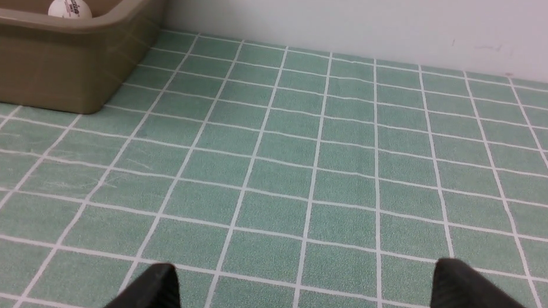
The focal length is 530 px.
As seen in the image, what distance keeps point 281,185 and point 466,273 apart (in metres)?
0.277

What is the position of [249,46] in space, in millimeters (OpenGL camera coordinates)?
(-26, 115, -570)

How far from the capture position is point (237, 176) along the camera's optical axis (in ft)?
1.261

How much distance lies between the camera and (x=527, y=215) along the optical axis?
380mm

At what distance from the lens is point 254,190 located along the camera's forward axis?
1.224ft

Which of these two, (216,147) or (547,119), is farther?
(547,119)

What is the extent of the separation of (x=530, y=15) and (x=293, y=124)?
277mm

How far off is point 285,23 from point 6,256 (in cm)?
36.6

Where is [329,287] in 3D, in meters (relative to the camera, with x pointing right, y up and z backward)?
(0.032, -0.078, -0.307)

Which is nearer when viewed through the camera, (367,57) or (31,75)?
(31,75)

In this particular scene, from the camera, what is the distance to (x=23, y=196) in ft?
1.134

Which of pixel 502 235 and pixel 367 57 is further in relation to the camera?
pixel 367 57

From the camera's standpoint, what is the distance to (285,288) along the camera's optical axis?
30.3 centimetres

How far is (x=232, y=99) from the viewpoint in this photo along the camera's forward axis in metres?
0.474

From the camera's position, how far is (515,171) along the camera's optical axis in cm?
42.6

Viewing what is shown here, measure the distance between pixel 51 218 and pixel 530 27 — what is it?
47.7 cm

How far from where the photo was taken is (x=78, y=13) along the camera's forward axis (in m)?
0.525
